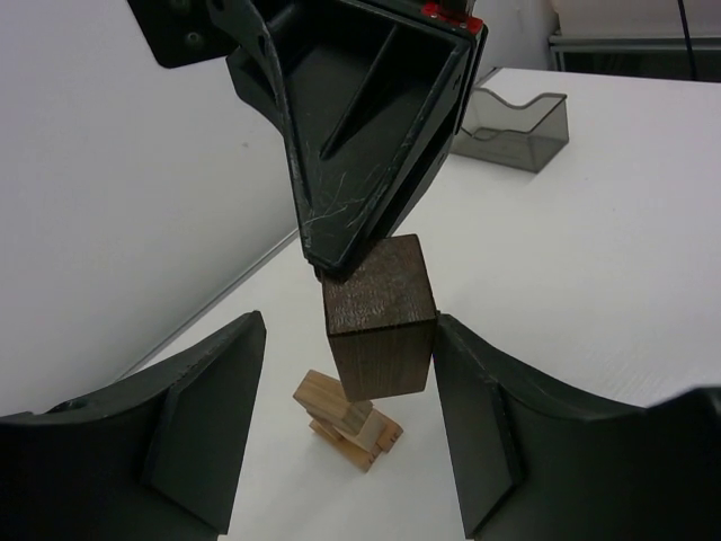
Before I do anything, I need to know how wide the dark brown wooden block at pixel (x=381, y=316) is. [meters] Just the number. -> 0.029
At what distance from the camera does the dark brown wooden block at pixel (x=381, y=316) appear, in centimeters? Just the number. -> 11.9
